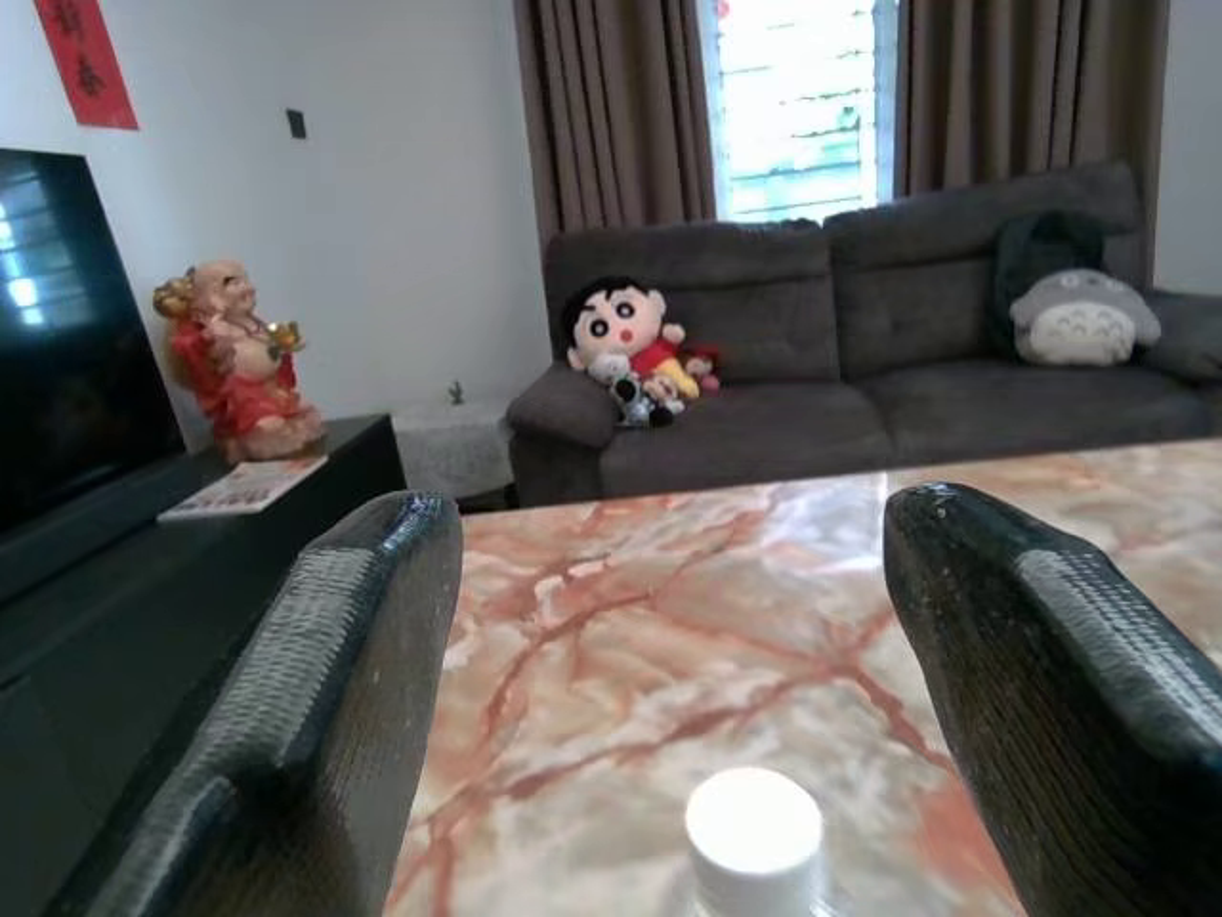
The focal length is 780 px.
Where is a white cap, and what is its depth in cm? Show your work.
Pixel: (753, 822)
Opposite edges: (690, 842), (821, 842)
Size in the image = 821 − 690 = 131 px
Physical size ≈ 3.0 cm
Depth = focal length × physical size / size in the image = 780 × 3.0 / 131 = 17.9 cm
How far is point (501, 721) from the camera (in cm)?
44.4
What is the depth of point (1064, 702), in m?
0.063
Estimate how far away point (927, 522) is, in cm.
9.1
